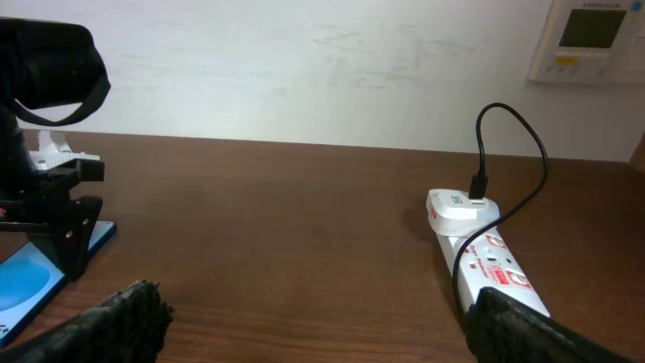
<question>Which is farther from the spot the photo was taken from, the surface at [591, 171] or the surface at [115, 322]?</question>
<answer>The surface at [591, 171].</answer>
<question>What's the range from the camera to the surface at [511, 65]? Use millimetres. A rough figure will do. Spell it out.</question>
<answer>Five hundred forty-six millimetres.</answer>
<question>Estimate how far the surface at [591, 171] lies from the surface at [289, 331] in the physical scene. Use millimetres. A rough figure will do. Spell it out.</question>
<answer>Six hundred eight millimetres.</answer>
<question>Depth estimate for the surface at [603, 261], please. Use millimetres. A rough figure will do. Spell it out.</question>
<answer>Three hundred sixty-nine millimetres.</answer>
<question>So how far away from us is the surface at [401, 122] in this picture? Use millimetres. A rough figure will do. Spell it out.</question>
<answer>Six hundred two millimetres.</answer>
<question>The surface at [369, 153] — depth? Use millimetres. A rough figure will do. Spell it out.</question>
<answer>Six hundred two millimetres.</answer>
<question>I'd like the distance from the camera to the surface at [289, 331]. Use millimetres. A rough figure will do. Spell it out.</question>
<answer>Two hundred seventy-six millimetres.</answer>
